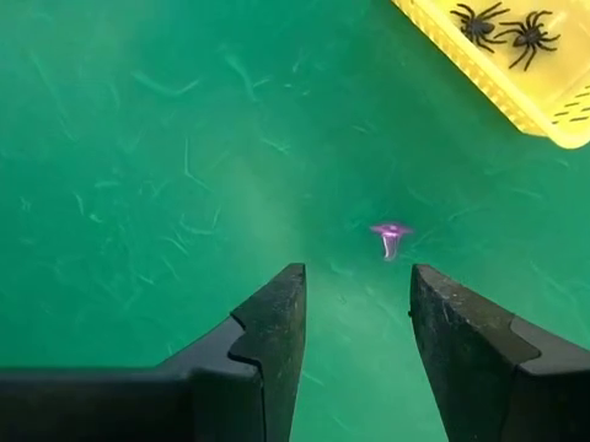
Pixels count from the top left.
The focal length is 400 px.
please estimate depth for the tiny purple plastic witch hat at <390, 237>
about 234 millimeters
does point <386, 414> sit further than 100 millimeters away from the lens
(yes/no)
yes
Which would the camera see as farther away: point <577, 303> or point <240, 63>?
point <240, 63>
Point <240, 63> is how far from point <231, 79>?
about 11 millimeters
How far away from the viewer does point <42, 82> sit?
about 284 millimeters
Distance of point <73, 350> from the lens?
about 283 millimeters
I want to know how far point <386, 414> is from the tiny purple plastic witch hat at <390, 237>.
about 107 millimeters
